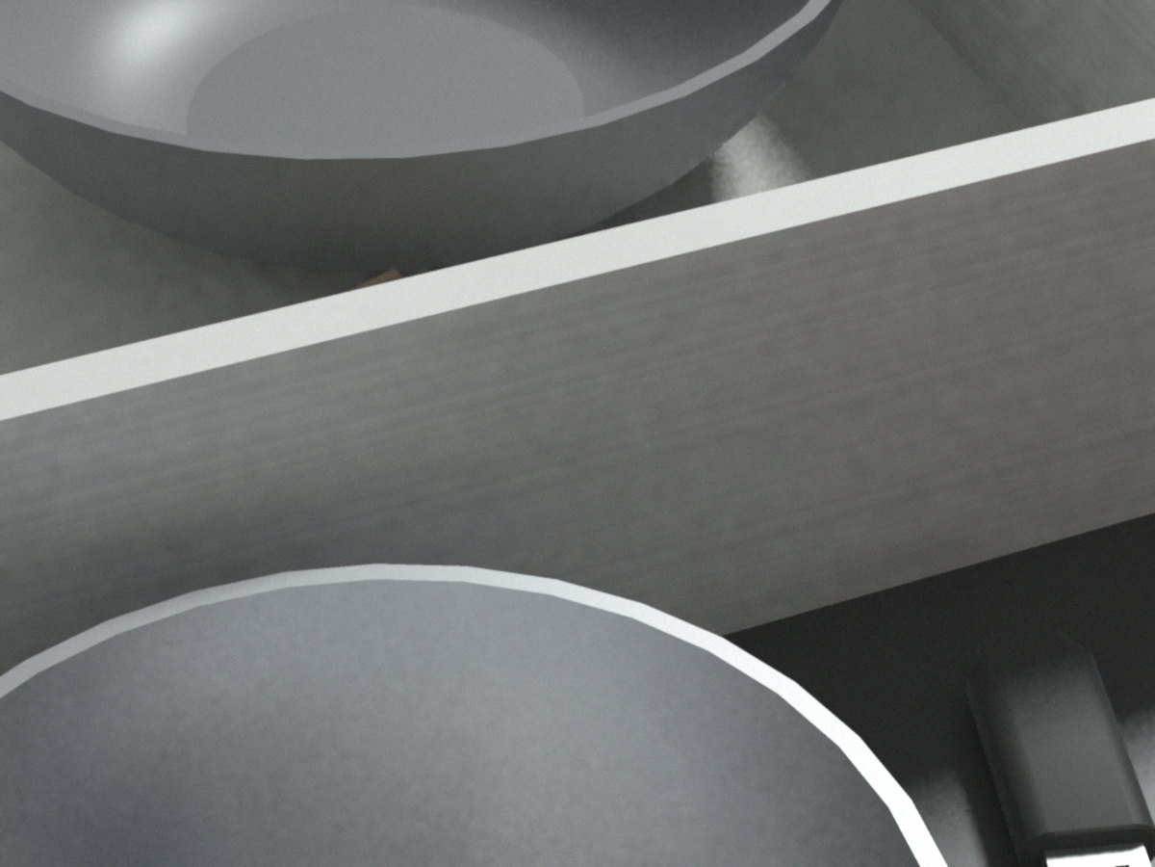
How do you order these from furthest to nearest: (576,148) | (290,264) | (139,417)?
(290,264) → (576,148) → (139,417)

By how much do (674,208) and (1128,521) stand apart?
108mm

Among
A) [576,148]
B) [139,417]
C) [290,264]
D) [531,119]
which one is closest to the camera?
[139,417]

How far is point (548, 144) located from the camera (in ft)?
1.559

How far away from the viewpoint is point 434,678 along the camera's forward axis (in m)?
0.412

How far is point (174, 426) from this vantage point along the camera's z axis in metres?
0.406

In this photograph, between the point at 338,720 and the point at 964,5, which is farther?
the point at 964,5

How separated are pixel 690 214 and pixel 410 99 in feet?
0.509

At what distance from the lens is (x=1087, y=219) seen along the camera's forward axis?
0.447 m

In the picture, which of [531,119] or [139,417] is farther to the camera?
[531,119]

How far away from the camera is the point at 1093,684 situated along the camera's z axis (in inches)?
17.68

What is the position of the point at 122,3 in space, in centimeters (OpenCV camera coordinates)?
(-8.7, -8.2, 58.5)

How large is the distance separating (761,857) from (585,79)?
219 millimetres

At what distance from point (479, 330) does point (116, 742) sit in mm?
73

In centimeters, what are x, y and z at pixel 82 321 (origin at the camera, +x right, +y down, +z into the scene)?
(-8.5, -1.9, 52.8)

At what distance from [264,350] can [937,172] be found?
0.331 ft

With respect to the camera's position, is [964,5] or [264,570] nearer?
[264,570]

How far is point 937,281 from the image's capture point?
44.4 centimetres

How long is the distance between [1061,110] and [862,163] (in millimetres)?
37

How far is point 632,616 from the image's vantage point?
400 millimetres

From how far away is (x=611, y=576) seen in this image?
0.455m

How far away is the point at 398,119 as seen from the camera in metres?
0.568

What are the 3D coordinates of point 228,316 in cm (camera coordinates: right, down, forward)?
(-6.0, -2.0, 52.9)
